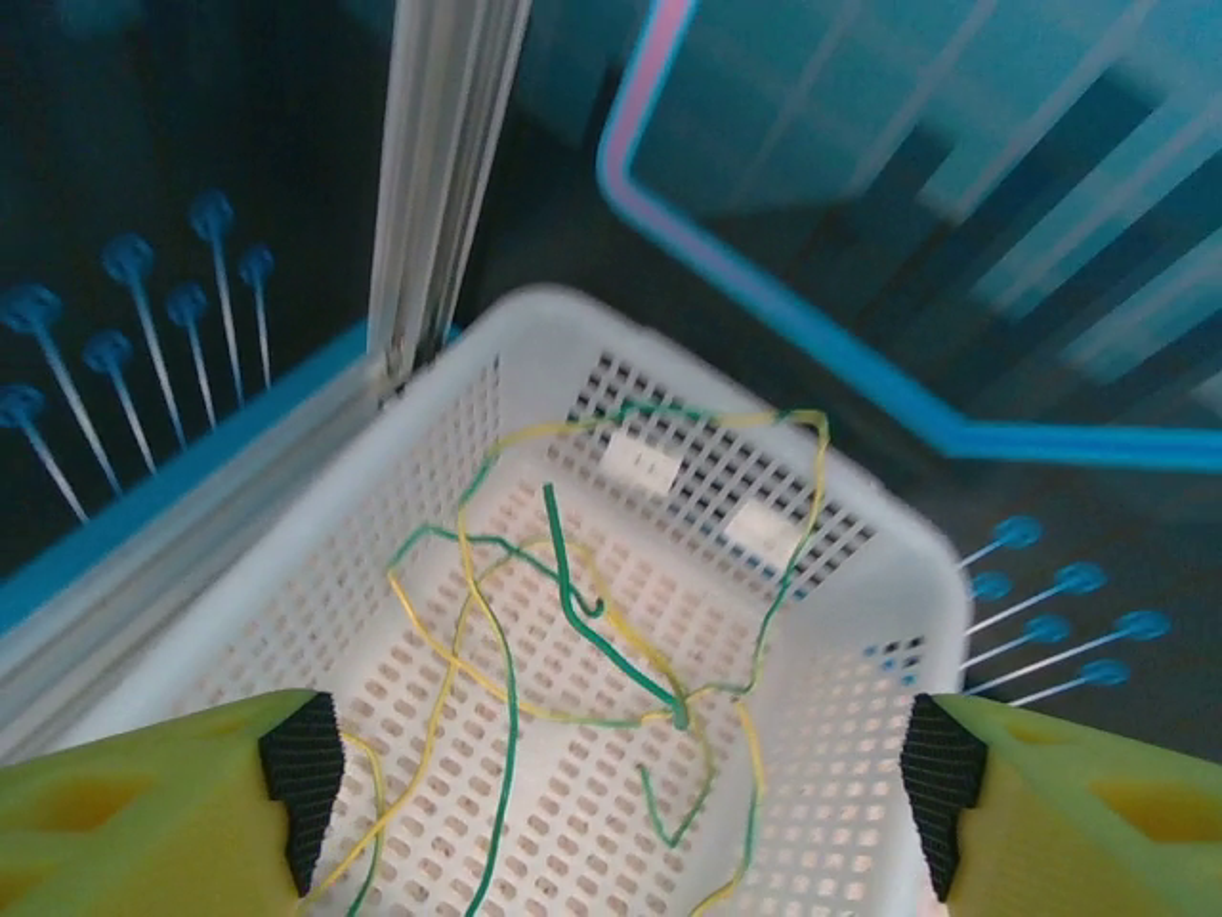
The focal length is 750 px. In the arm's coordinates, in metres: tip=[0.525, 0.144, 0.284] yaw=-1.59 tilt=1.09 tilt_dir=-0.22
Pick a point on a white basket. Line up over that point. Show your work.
White basket: pixel (867, 635)
Going straight down, the gripper lands at: (392, 875)
Error right in the image ≈ 0.199 m
Error up in the image ≈ 0.105 m
Image right, in the arm's axes = (cos(yaw), sin(yaw)) = (cos(-1.59), sin(-1.59)) = (-0.019, -1.000)
Image up, in the arm's axes = (-sin(yaw), cos(yaw)) = (1.000, -0.019)
Move = error right × image right + error up × image up = 0.199 × (-0.019, -1.000) + 0.105 × (1.000, -0.019) = (0.101, -0.201) m
Goal = tip + move = (0.525, 0.144) + (0.101, -0.201) = (0.626, -0.057) m
Length of the move = √(0.101² + (-0.201)²) = 0.225 m
Already lined up (within 0.02 m)? 0.225 ≥ 0.02, so no
